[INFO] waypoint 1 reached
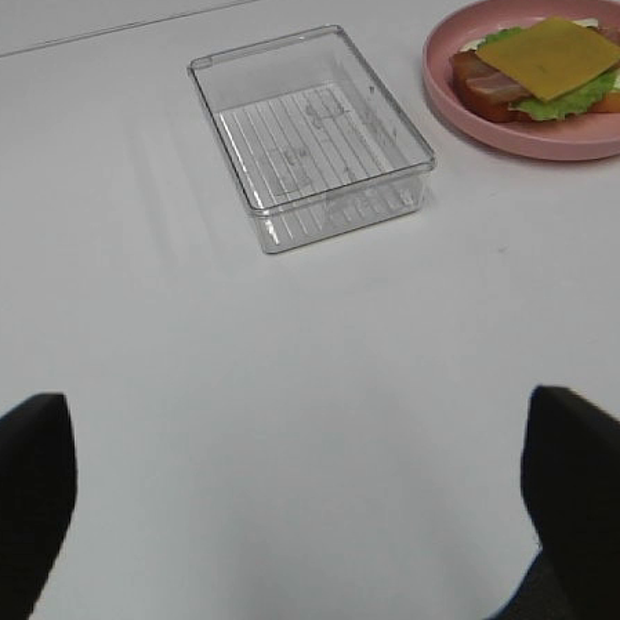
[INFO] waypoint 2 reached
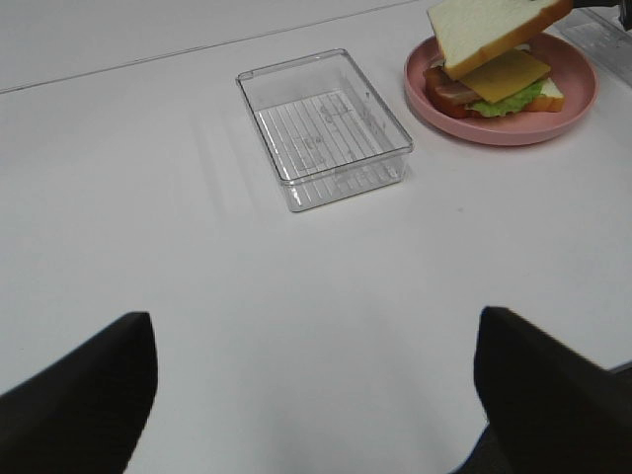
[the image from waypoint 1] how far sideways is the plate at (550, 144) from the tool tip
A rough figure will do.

Roughly 190 mm right for the plate at (550, 144).

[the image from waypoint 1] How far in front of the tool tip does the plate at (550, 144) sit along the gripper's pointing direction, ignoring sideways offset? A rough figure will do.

Approx. 393 mm.

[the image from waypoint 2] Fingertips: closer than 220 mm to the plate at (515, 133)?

No

